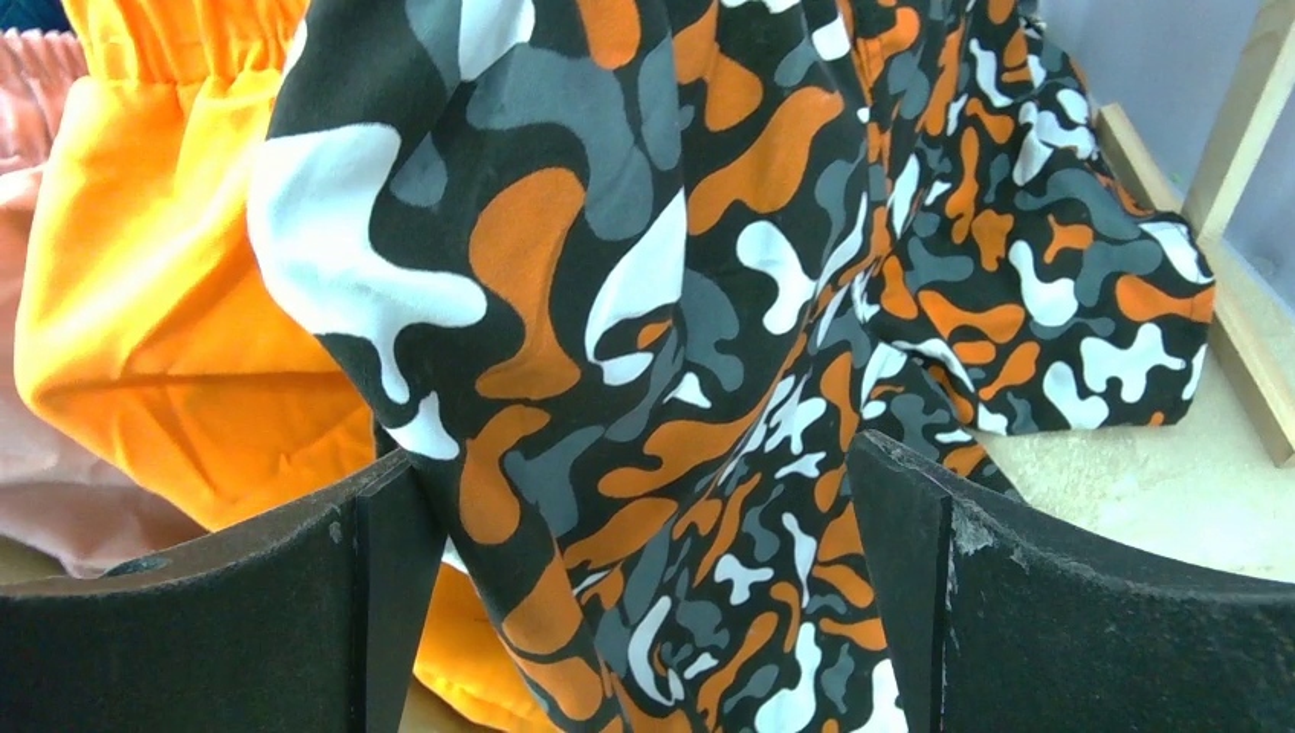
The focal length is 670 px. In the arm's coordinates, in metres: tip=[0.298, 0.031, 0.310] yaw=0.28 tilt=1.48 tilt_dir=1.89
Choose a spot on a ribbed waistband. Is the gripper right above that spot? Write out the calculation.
Ribbed waistband: at (159, 41)
Going straight down, the gripper lands at: (865, 661)
Error right in the picture ≈ -0.067 m
Error up in the picture ≈ 0.060 m
Picture right, in the arm's axes = (cos(yaw), sin(yaw)) = (cos(0.28), sin(0.28)) = (0.961, 0.276)
Picture up, in the arm's axes = (-sin(yaw), cos(yaw)) = (-0.276, 0.961)
Move = error right × picture right + error up × picture up = -0.067 × (0.961, 0.276) + 0.060 × (-0.276, 0.961) = (-0.081, 0.039) m
Goal = tip + move = (0.298, 0.031) + (-0.081, 0.039) = (0.217, 0.070) m
Distance to move = √((-0.081)² + 0.039²) = 0.090 m
Lined up (within 0.02 m)? 0.090 ≥ 0.02, so no
